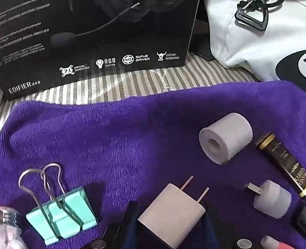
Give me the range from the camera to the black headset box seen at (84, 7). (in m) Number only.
0.138
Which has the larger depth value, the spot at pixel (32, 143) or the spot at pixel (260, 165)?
spot at pixel (260, 165)
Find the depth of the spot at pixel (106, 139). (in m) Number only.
0.137
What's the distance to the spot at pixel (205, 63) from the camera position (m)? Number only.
0.233
